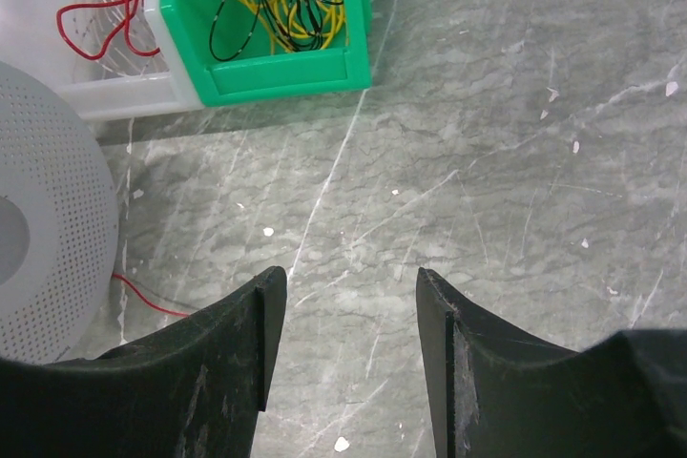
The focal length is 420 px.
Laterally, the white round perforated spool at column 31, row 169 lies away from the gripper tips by 19.0 cm left.
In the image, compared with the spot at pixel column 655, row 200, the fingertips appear lower.
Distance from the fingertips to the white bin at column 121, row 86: 24.2 cm.
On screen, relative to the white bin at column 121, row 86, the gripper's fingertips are lower.
